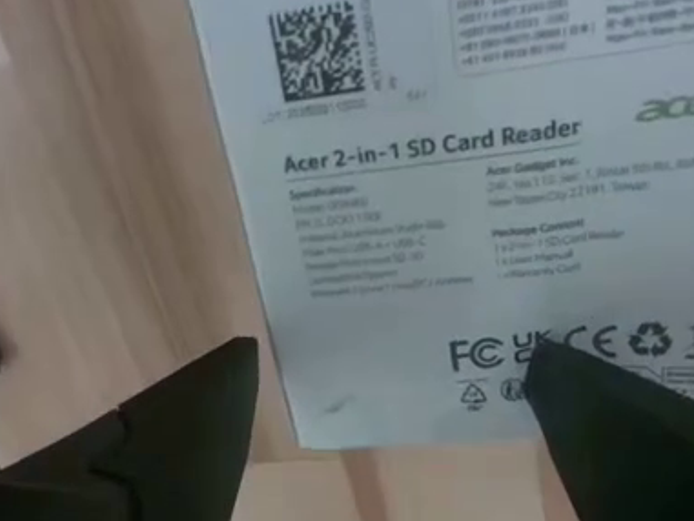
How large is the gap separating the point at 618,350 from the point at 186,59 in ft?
0.284

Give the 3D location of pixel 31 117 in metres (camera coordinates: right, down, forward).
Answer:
(-0.055, -0.025, 0.103)

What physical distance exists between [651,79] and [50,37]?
9.3cm

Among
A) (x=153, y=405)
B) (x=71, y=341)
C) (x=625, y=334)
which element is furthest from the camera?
(x=71, y=341)

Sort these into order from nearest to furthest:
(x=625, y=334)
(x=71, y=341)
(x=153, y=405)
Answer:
(x=153, y=405), (x=625, y=334), (x=71, y=341)

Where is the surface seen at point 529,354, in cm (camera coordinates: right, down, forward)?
(3.2, 1.6, 10.3)

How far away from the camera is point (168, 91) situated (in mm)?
98

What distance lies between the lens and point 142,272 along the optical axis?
4.42 inches

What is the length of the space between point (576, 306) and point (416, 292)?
26 mm

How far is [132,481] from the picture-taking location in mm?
59

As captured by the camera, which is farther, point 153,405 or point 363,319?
point 363,319

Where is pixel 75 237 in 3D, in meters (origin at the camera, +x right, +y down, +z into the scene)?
(-0.051, -0.004, 0.111)

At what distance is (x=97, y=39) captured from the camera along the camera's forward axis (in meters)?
0.096

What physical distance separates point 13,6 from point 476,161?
0.259ft

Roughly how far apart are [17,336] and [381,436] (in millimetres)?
78

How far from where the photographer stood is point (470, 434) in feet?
0.366

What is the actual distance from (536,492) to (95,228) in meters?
0.102

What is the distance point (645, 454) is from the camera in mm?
75

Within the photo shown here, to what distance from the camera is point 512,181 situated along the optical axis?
9.1cm

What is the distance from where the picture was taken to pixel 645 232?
0.091 meters

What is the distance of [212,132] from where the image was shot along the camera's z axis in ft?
0.326

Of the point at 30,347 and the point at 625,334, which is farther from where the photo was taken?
the point at 30,347
